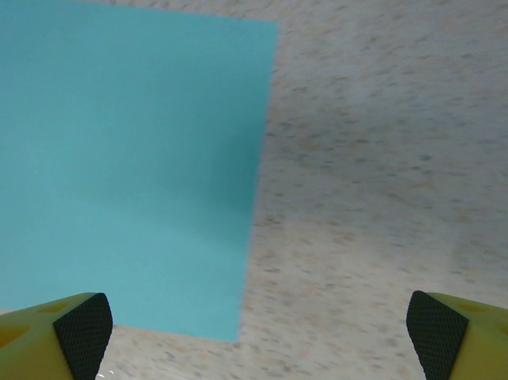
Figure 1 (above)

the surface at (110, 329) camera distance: 9.4 centimeters
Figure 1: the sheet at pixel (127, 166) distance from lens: 18.1 centimeters
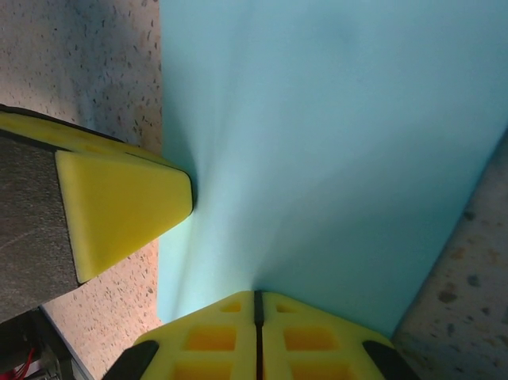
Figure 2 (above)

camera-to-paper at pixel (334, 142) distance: 6.8 centimeters
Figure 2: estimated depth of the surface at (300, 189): 7.6 centimeters
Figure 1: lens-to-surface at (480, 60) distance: 18.6 centimeters
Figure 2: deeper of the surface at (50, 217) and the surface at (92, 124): The surface at (92, 124)
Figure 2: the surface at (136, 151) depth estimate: 10.9 centimeters
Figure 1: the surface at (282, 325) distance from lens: 16.9 centimeters
